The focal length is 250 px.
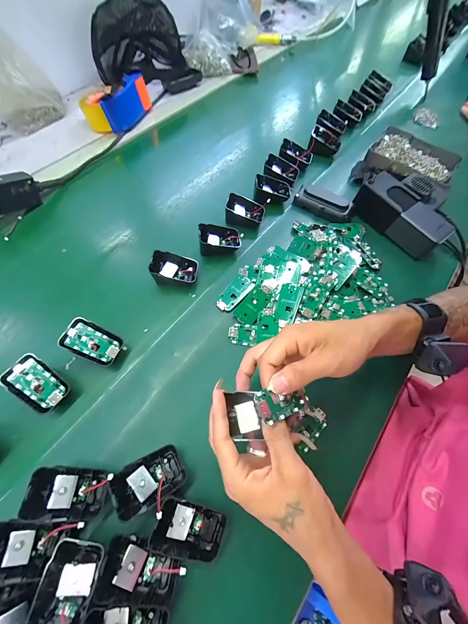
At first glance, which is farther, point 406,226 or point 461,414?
point 406,226

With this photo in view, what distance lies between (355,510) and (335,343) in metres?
0.268

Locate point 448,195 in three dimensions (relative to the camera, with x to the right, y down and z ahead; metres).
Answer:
(0.392, -0.214, 0.465)

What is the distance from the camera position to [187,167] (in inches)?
31.80

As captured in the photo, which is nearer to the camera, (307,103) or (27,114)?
(27,114)

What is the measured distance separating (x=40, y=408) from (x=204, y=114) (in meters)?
0.820

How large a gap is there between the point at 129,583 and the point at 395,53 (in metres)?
1.721

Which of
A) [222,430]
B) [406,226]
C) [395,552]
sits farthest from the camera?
[406,226]

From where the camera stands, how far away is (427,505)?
30.2 cm

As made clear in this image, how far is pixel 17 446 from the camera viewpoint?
1.002 ft

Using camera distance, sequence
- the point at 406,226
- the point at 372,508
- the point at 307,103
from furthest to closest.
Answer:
1. the point at 307,103
2. the point at 406,226
3. the point at 372,508

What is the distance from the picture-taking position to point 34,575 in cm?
22.5

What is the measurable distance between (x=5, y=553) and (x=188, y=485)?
0.168m

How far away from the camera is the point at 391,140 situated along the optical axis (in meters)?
0.536

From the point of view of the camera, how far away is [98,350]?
1.084 feet

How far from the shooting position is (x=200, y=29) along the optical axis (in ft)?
2.245

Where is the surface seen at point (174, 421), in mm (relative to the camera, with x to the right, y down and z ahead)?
(-73, 134, 311)

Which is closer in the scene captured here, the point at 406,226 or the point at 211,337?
the point at 211,337

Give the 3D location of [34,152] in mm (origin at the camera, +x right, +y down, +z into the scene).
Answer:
(-439, -350, 559)

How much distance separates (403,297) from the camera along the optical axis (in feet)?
1.551

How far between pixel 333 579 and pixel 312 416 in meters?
0.146

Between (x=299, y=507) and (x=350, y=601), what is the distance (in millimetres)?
71

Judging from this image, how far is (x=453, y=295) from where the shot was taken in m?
0.314
